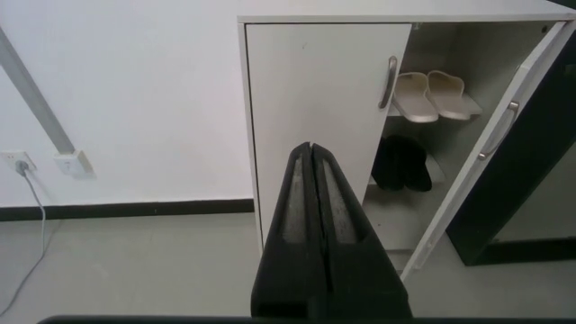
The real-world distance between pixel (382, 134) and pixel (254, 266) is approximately 65 centimetres.
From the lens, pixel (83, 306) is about 95 centimetres away.
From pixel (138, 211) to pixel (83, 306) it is 36 centimetres.
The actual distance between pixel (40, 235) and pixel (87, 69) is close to 74 centimetres.
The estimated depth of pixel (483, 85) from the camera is 69 centimetres.
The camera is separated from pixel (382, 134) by 98 centimetres.
